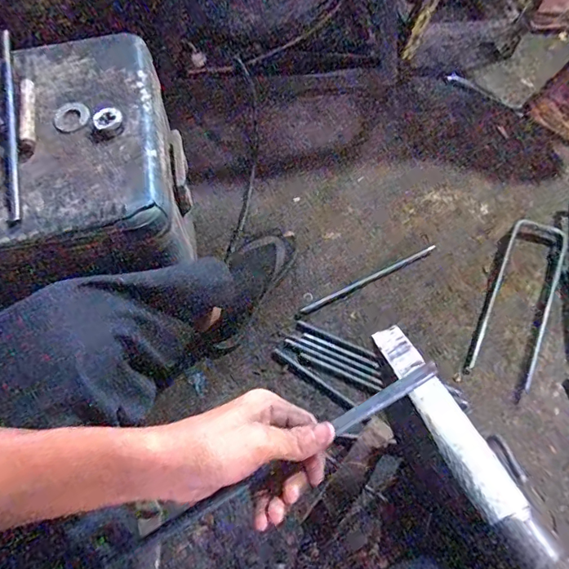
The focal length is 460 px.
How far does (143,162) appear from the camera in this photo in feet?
1.723

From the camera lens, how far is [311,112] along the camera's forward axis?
103.2 cm

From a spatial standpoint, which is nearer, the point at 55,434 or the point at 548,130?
the point at 55,434

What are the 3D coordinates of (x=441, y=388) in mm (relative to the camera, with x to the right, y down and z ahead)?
(161, 106, 474)

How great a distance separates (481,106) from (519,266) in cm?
42.5

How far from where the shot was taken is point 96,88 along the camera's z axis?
0.582m

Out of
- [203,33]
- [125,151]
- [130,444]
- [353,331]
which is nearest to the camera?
[130,444]

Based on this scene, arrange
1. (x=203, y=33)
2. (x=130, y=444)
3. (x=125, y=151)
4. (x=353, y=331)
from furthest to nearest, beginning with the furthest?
(x=203, y=33), (x=353, y=331), (x=125, y=151), (x=130, y=444)

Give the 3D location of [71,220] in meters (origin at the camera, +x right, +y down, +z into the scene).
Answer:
(-0.232, -0.069, 0.502)

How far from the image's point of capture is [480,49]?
113.0 cm

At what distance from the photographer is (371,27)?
106.5 cm

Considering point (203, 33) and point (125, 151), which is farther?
point (203, 33)

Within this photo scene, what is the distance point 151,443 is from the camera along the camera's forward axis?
31.7 cm

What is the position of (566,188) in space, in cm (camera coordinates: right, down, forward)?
(60.2, -20.4, 97.8)

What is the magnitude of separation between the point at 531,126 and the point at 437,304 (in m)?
0.529

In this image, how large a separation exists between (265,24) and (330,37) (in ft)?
0.503

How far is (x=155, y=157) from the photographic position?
1.766 ft

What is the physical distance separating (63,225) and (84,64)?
0.789 feet

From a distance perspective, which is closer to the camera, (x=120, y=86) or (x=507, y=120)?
(x=120, y=86)

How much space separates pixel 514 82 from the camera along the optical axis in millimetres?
1128

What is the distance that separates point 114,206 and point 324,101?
27.05 inches

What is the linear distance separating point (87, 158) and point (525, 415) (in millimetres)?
777

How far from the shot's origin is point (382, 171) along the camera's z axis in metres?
0.996
